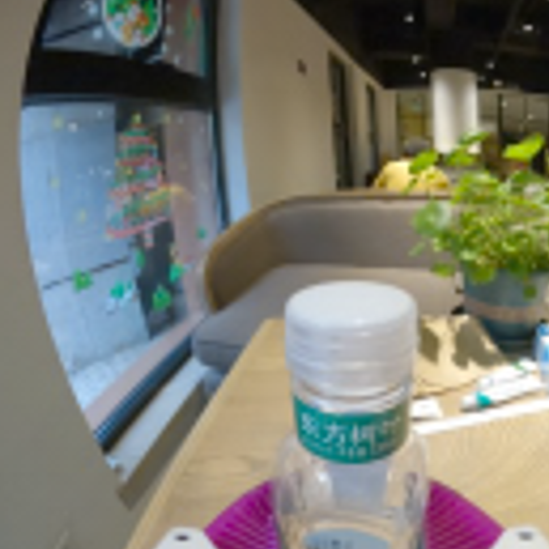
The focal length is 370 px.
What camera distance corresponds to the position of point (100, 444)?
2.905ft

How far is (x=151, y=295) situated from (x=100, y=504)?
0.75m

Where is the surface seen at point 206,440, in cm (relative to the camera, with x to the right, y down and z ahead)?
(-7.9, 17.0, 36.3)

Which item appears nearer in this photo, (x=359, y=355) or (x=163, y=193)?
(x=359, y=355)

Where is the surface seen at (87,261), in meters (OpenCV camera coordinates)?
(-0.555, -0.058, 0.990)

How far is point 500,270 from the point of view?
407 mm

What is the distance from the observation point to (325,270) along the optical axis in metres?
1.50

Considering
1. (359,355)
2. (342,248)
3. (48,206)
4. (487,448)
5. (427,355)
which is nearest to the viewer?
(359,355)

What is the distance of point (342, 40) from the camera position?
3.55m

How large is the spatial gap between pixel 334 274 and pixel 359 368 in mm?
1371

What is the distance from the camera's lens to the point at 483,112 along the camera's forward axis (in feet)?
16.34

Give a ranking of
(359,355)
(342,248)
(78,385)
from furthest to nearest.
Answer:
(342,248) > (78,385) > (359,355)

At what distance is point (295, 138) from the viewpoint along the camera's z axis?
8.030 feet

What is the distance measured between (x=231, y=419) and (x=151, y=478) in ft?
2.35

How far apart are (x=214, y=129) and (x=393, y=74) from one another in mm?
4987

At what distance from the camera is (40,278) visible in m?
0.81

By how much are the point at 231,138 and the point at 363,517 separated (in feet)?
5.92

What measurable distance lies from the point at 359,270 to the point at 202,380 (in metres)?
0.75

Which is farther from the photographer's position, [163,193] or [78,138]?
[163,193]

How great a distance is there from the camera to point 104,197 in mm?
1057

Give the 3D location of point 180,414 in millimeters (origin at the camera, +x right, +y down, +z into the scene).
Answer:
(-312, 424, 1095)

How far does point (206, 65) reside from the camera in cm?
154.9

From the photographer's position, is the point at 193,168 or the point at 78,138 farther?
the point at 193,168
